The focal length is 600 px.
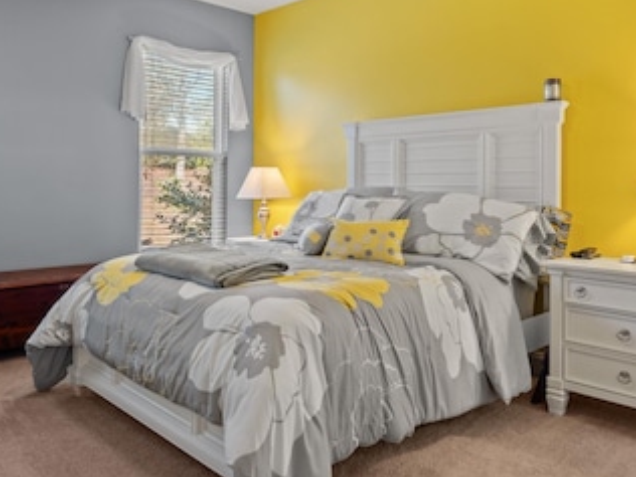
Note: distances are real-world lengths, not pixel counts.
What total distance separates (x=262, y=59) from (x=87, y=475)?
395 centimetres

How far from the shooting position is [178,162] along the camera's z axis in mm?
4933

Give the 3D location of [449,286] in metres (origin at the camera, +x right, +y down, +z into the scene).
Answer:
(0.58, 0.21, 2.74)

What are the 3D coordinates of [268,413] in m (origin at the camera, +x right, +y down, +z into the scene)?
(-0.15, 0.52, 1.88)

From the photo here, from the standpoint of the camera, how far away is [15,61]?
12.9 feet

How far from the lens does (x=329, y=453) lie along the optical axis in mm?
2009

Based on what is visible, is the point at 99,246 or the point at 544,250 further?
the point at 99,246

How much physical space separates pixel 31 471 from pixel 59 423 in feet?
1.49

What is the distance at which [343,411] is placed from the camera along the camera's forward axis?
2109 mm

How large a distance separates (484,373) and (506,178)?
1349mm

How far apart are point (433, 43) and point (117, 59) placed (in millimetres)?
2352

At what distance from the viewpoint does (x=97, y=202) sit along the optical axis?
4428mm

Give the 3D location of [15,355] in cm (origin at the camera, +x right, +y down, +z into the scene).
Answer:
(-192, 73, 380)

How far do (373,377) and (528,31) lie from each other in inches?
96.6

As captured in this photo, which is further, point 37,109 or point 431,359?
point 37,109

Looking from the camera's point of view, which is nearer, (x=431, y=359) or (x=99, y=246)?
(x=431, y=359)

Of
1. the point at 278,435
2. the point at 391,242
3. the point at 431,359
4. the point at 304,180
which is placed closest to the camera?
the point at 278,435

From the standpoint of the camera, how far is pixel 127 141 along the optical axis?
4.55 metres

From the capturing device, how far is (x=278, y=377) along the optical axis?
192 cm

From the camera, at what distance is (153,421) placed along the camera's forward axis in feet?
8.33

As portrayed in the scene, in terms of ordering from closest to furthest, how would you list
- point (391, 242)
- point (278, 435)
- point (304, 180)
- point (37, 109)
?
1. point (278, 435)
2. point (391, 242)
3. point (37, 109)
4. point (304, 180)

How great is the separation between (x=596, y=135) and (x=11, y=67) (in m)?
3.71

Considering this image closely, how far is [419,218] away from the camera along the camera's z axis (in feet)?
11.3
